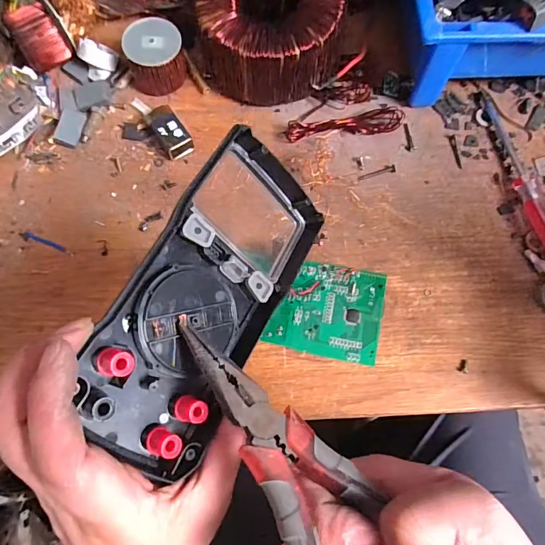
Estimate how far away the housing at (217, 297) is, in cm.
22.3
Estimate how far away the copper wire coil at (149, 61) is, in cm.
38.7
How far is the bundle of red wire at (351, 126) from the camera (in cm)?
38.3
